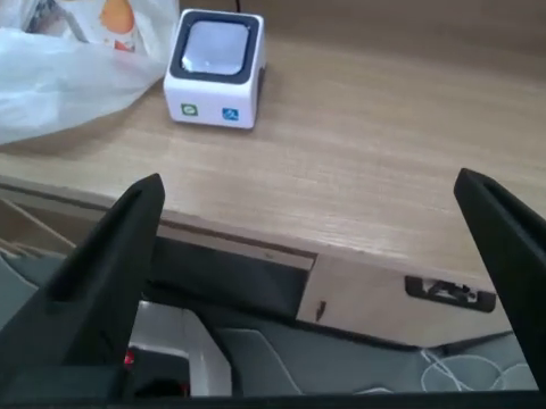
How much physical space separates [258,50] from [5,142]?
0.950ft

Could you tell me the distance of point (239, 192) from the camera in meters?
0.384

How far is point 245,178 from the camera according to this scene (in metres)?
0.391

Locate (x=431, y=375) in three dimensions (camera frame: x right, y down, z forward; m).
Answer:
(0.421, 0.454, 0.975)

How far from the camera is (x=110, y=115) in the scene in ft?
1.381

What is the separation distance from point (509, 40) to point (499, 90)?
9.9cm

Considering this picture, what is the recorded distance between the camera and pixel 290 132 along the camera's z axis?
1.368 ft

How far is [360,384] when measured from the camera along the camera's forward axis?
3.152 feet

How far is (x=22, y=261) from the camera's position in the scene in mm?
1088

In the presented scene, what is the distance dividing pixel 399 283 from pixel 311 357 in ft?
1.863

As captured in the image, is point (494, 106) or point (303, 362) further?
point (303, 362)

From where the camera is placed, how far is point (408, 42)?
0.485 m

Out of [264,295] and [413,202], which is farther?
[264,295]

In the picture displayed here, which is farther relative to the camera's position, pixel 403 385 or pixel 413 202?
pixel 403 385

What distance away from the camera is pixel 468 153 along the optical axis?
41.3cm

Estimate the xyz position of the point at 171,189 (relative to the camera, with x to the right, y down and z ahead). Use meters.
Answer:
(-0.104, -0.016, 0.384)

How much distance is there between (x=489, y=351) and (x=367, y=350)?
1.125 ft

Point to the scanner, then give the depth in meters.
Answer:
(214, 68), 0.383 meters
